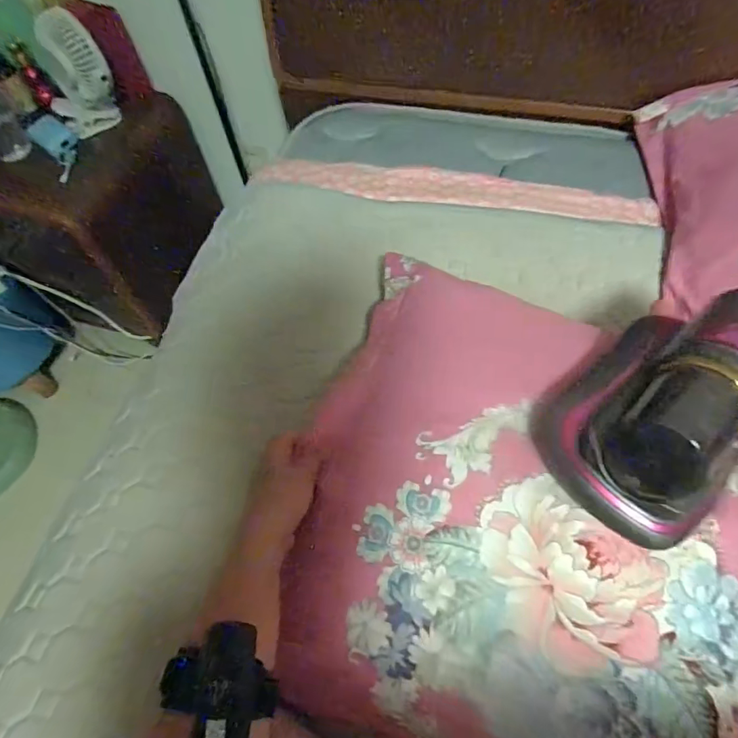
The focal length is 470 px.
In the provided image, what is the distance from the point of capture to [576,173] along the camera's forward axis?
715mm

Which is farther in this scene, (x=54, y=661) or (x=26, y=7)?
(x=26, y=7)

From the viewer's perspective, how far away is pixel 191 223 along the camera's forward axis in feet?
3.909

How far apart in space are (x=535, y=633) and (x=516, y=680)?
0.036 m

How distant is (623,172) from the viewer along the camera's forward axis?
2.301ft

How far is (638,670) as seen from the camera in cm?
33.9

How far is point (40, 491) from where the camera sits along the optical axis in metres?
1.235

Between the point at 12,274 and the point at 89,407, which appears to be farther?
the point at 89,407

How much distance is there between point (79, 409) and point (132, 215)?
0.617 m

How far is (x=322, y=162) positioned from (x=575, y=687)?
0.706 m

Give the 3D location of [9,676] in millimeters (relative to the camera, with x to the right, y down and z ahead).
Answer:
(-332, 284, 432)

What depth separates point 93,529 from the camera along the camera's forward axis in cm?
49.4

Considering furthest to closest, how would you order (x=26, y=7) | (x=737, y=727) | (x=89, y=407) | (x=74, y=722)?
(x=89, y=407) → (x=26, y=7) → (x=74, y=722) → (x=737, y=727)

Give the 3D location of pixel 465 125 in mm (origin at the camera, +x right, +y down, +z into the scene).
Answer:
(159, -402, 789)

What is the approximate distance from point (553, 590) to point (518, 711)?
89 mm

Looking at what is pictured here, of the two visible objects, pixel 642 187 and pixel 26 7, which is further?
pixel 26 7

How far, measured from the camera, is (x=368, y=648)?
0.375m

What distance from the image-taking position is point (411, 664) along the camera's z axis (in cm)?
36.8

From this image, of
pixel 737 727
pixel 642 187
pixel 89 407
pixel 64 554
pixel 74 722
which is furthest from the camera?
pixel 89 407

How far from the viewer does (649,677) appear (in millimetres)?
337

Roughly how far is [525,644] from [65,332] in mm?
1232

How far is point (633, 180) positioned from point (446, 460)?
0.555 m

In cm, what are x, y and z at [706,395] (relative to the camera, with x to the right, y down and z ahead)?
(23.2, 1.8, 33.0)
